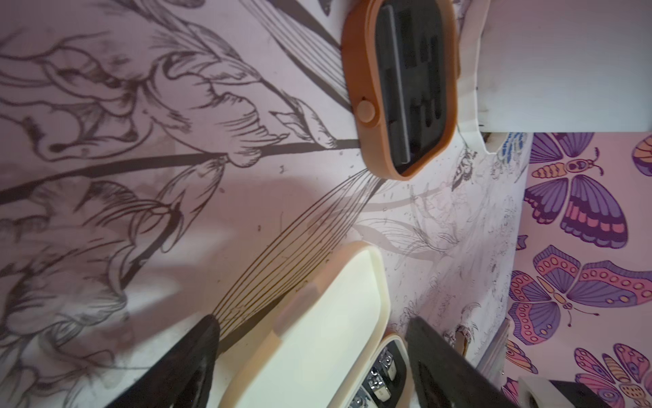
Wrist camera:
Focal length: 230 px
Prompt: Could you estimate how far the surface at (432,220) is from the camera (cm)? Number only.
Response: 23.8

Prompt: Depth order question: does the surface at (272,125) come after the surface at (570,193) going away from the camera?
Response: no

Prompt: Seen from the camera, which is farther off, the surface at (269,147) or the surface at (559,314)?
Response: surface at (559,314)

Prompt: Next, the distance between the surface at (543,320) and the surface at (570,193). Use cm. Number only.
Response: 28.9

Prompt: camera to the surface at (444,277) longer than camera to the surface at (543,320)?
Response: no

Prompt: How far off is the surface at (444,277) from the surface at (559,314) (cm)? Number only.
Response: 48.9

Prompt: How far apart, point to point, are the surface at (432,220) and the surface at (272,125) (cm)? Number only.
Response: 19.8

